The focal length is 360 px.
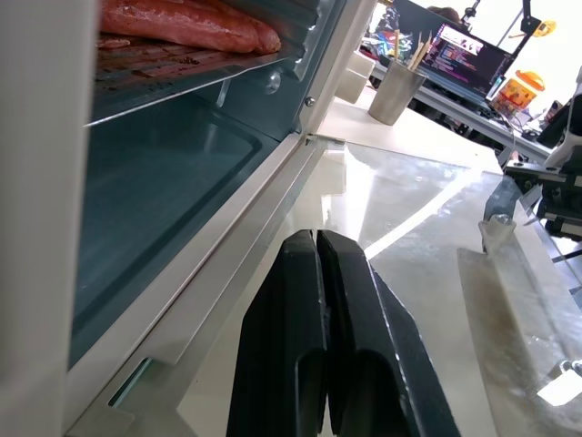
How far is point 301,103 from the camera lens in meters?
0.324

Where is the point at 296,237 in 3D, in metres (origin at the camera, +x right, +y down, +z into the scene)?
(0.002, 0.004, 0.087)

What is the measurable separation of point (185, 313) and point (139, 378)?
2.8 centimetres

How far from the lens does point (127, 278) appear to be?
0.170 metres

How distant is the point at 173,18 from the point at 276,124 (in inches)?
6.18

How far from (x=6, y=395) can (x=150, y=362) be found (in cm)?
5.4

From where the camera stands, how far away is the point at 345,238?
0.087 m

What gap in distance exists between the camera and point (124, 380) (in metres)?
0.105

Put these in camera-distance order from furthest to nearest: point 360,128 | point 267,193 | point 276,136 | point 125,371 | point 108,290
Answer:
point 360,128 → point 276,136 → point 267,193 → point 108,290 → point 125,371

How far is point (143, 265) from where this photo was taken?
182mm

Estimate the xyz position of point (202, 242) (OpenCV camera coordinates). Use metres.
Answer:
(-0.041, 0.010, 0.167)

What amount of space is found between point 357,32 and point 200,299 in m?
0.255

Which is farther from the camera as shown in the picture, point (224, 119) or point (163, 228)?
point (224, 119)

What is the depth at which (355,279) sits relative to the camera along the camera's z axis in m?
0.071

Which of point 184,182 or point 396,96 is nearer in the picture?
point 184,182

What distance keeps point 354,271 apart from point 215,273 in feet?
0.307

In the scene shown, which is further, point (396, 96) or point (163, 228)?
point (396, 96)

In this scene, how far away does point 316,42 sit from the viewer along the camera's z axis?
0.295m

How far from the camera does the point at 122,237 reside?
0.197 metres

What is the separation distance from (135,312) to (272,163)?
0.181 meters

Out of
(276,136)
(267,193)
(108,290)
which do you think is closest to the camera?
(108,290)

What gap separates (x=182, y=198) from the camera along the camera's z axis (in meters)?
0.246

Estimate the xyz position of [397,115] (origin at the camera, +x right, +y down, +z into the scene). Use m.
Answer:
(0.195, -0.192, 0.648)
